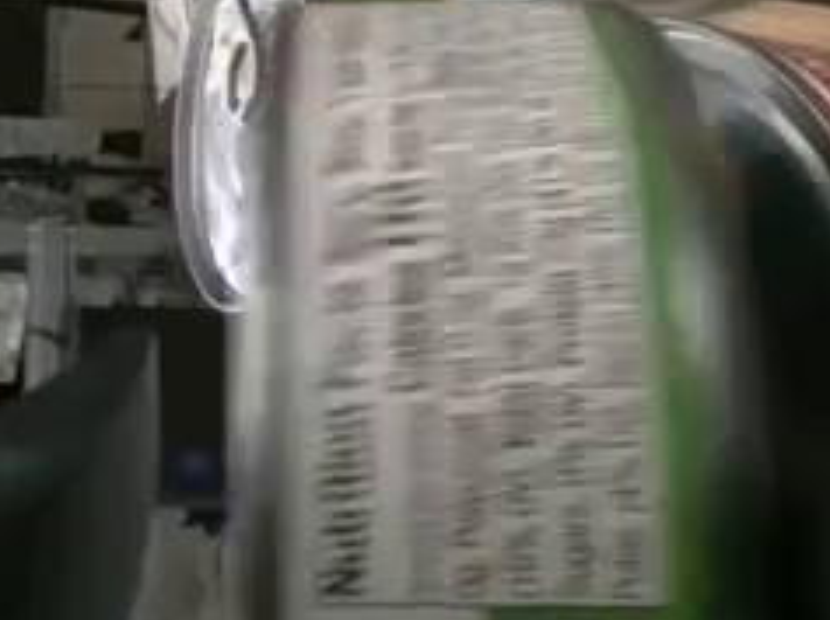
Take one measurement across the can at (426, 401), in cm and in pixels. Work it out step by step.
Real size ≈ 3.6 cm
Edge pixels: (232, 401), (758, 401)
Size in pixels = 758 − 232 = 526 px
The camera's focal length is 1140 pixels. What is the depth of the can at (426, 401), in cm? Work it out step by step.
Distance from the camera = focal length × real size / size in pixels = 1140 × 3.6 / 526 = 7.8 cm
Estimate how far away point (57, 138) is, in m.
3.260
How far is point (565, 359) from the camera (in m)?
0.077
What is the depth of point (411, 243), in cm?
7.9
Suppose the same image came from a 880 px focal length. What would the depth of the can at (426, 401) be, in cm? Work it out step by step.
Distance from the camera = focal length × real size / size in pixels = 880 × 3.6 / 526 = 6.0 cm
